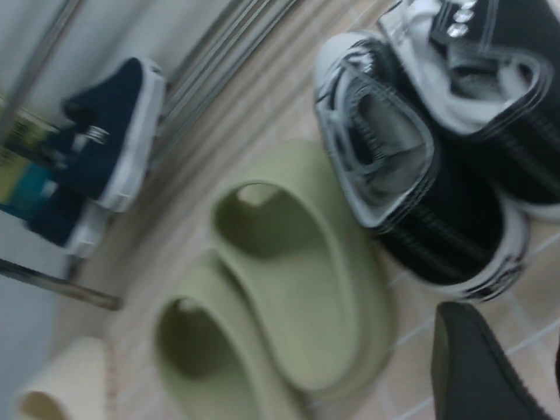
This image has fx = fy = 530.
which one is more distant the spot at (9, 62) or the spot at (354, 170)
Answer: the spot at (9, 62)
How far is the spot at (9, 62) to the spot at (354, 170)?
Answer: about 656 millimetres
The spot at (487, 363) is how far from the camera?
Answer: about 88 millimetres
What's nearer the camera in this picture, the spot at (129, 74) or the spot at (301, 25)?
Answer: the spot at (301, 25)
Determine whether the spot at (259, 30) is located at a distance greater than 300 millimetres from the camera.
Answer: yes
